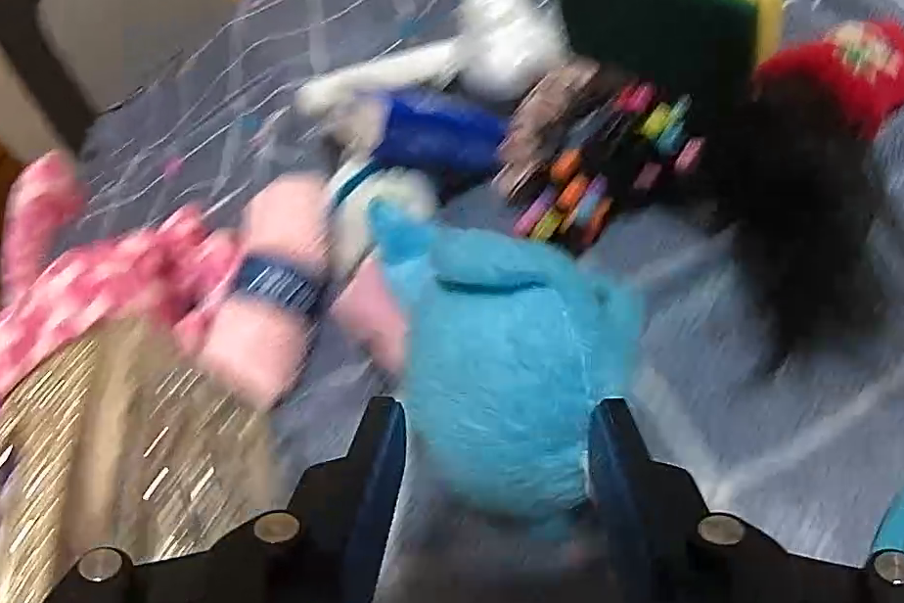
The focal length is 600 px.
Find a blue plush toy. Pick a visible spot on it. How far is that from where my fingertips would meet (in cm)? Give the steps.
Where the fingertips would meet: at (497, 420), depth ≈ 12.9 cm
Blue plush toy: at (522, 340), depth ≈ 12.7 cm
Forward = object depth − fingertip depth = 12.7 − 12.9 = -0.2 cm
Right of the fingertips ≈ 0.5 cm
Down from the fingertips ≈ -1.8 cm
Straight-line distance = √(forward² + right² + down²) = √((-0.2)² + 0.5² + (-1.8)²) = 1.9 cm
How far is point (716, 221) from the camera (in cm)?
20.8
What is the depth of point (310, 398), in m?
0.251
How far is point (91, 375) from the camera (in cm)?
16.1
